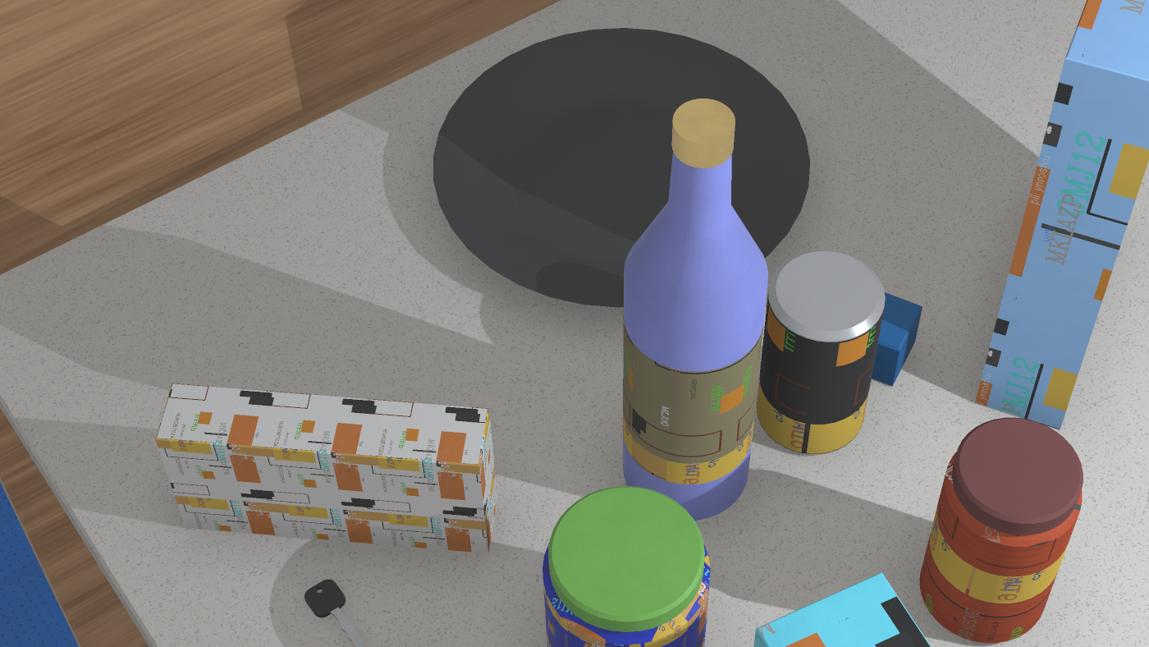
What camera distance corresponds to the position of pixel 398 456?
1.033m

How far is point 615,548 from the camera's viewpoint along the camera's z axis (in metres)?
0.989

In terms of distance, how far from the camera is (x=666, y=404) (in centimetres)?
102.5

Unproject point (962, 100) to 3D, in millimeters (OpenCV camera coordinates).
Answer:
(272, -156, 1321)

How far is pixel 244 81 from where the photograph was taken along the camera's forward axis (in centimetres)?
129.9

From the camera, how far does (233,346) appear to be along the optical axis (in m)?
1.200

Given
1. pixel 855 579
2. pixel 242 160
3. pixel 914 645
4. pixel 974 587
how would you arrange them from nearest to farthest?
pixel 914 645
pixel 974 587
pixel 855 579
pixel 242 160

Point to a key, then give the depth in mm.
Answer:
[331,606], 1080 mm

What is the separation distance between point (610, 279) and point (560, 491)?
158 mm

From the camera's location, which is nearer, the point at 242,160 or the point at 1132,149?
the point at 1132,149

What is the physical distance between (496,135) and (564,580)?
414mm

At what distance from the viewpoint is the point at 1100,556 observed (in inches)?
43.11

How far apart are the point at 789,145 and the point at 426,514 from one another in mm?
379

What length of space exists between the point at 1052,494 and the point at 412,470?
343 mm

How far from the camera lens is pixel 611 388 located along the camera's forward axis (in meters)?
1.174

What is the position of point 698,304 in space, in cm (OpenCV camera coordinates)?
(6.3, -1.0, 96.0)

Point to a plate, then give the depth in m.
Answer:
(601, 155), 1.289 m

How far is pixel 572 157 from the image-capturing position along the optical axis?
1289mm

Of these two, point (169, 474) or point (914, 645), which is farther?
point (169, 474)
